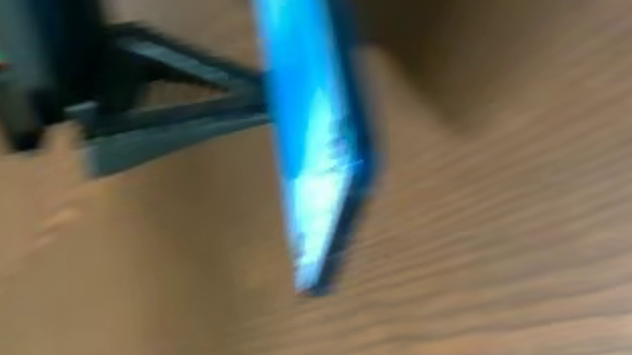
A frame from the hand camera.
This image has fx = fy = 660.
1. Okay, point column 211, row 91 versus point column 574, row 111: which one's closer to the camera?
point column 574, row 111
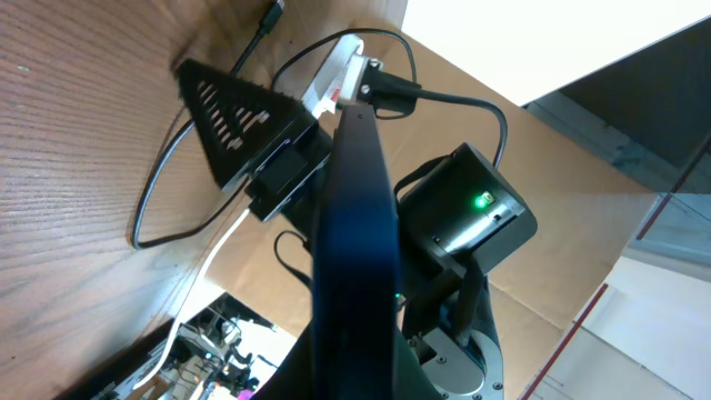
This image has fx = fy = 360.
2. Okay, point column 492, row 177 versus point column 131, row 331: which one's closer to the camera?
point column 492, row 177
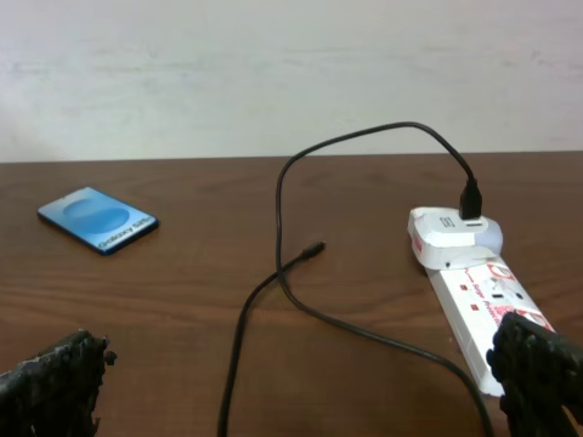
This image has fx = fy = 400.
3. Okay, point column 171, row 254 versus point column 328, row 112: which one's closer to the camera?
point column 171, row 254
